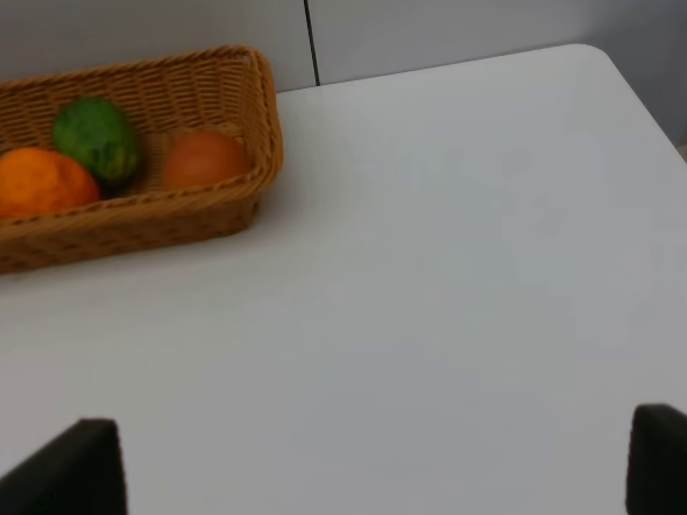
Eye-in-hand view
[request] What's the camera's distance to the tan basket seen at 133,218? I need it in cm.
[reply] The tan basket seen at 133,218 sits about 48.3 cm away.
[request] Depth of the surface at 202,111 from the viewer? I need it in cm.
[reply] Roughly 64.3 cm.
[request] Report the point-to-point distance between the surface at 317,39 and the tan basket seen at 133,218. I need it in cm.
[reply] Around 27.2 cm.
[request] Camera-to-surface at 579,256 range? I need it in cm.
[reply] Roughly 49.5 cm.
